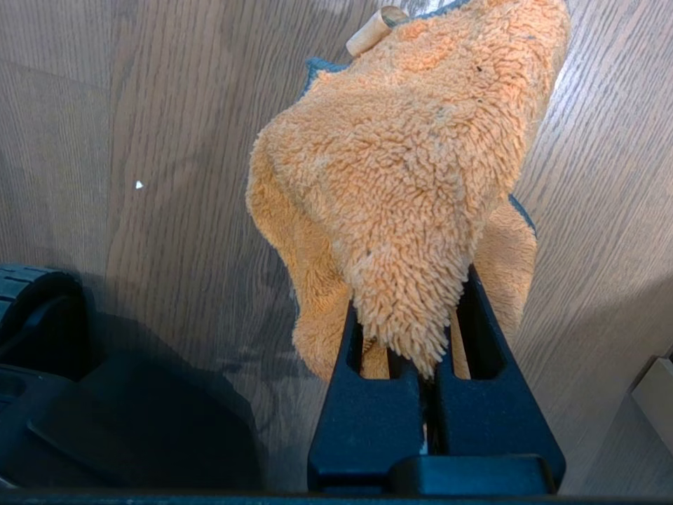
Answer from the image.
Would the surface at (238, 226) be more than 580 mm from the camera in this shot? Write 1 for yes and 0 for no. 0
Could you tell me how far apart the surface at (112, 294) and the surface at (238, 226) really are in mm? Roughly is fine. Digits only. 170
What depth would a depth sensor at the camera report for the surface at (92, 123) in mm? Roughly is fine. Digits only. 434
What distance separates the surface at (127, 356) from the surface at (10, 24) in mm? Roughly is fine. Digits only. 315
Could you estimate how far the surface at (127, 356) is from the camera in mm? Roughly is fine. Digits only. 470
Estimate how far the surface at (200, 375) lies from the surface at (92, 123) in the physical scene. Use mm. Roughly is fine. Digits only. 293
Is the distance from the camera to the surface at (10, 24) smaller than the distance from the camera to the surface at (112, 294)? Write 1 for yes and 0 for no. 1
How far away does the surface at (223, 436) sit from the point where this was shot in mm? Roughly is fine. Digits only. 488
